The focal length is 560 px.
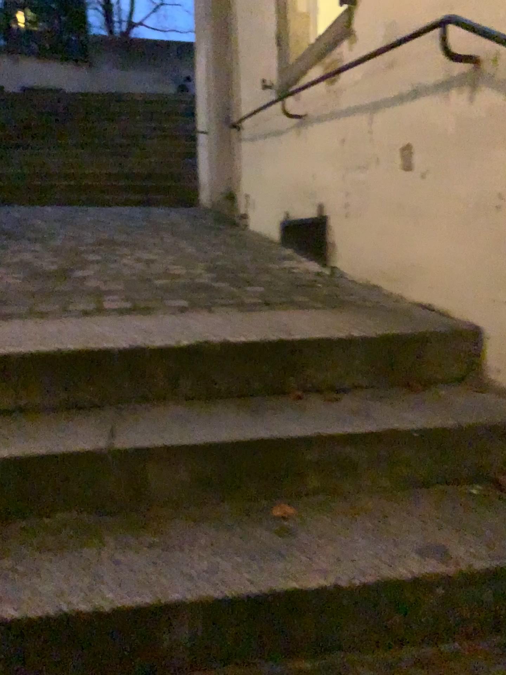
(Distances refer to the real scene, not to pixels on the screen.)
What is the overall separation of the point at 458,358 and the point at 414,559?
0.73 metres

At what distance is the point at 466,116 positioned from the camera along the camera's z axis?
1600 mm

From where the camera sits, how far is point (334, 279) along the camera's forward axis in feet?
8.01

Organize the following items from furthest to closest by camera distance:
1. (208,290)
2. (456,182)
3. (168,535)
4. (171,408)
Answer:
(208,290)
(456,182)
(171,408)
(168,535)

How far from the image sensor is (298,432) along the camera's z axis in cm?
131

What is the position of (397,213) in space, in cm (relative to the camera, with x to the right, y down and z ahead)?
(53, -42, 204)

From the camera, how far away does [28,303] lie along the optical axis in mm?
1940

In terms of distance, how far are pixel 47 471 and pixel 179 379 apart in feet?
1.38

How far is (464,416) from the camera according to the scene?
1406 mm

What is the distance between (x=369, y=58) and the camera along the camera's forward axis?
2189 mm

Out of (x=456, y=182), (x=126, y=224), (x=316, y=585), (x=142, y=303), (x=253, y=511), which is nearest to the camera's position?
(x=316, y=585)

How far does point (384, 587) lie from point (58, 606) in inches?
23.1

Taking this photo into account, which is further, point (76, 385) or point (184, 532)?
point (76, 385)

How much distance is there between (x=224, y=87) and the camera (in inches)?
185

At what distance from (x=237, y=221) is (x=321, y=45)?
5.97 ft

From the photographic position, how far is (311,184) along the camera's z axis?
9.45ft

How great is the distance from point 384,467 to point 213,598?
0.54m

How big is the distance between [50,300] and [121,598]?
123 centimetres

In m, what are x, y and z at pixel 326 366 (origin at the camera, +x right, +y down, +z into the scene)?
(0.21, 0.10, 1.61)

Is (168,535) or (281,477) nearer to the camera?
(168,535)

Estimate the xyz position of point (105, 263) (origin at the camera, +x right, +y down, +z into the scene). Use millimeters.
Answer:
(-695, -315, 2676)

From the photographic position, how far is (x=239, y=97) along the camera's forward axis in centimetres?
430

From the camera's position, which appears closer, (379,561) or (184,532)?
(379,561)
